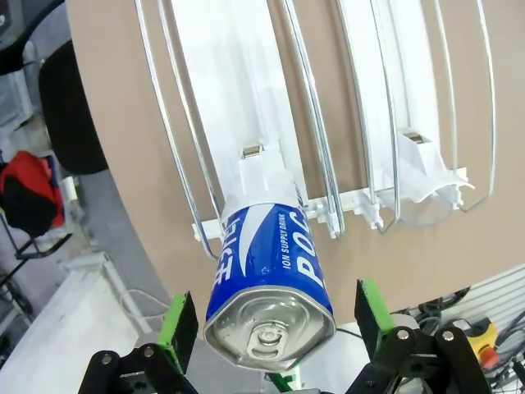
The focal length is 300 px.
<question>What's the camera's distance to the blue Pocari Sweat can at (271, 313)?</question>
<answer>~109 millimeters.</answer>
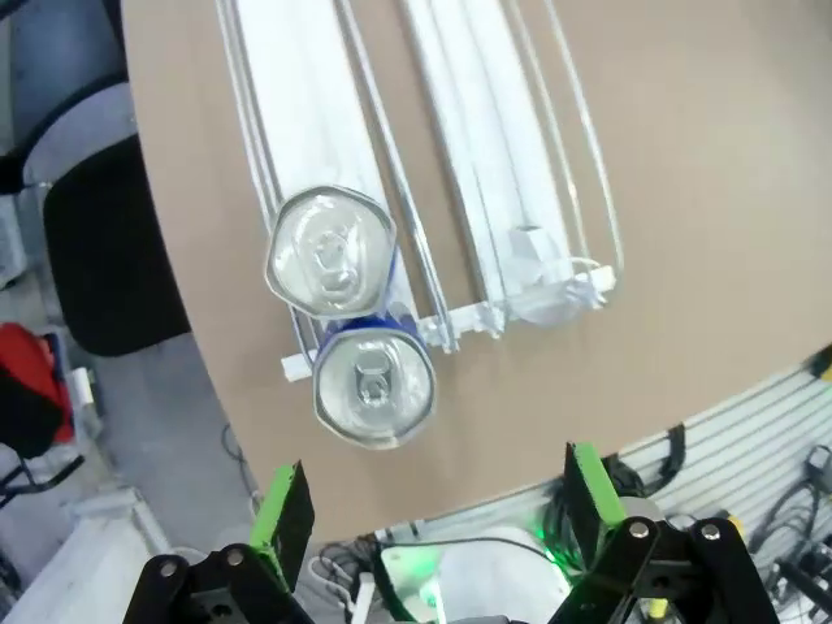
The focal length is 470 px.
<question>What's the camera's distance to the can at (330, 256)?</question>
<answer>~173 millimeters.</answer>
